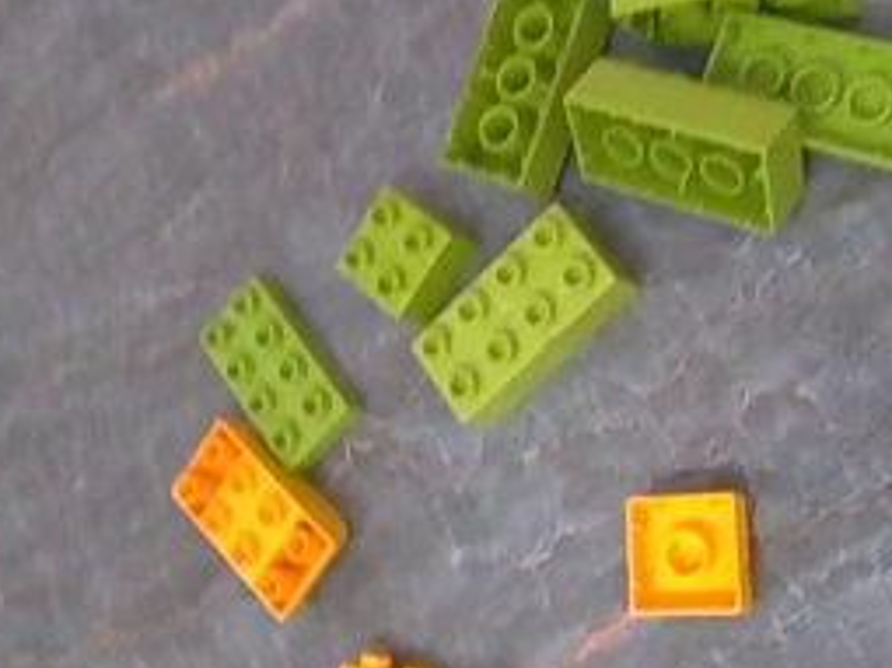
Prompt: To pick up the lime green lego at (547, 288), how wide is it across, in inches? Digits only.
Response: 1.4

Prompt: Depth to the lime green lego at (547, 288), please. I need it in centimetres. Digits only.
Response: 39.9

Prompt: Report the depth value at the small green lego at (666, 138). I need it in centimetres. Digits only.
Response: 37.8

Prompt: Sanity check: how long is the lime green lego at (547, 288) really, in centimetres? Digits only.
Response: 6.4

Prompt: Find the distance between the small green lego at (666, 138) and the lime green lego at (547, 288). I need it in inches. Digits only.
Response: 2.2

